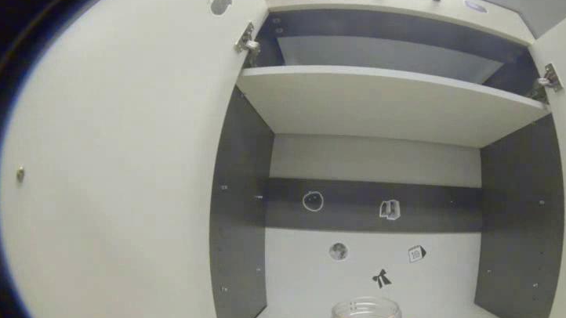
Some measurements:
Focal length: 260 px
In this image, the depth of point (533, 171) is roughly 0.263 m.
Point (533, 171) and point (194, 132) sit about 0.506 m from each other.
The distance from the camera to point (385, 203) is 0.481 m.
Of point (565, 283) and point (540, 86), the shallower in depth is point (565, 283).
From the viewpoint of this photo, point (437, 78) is 0.286 m away.
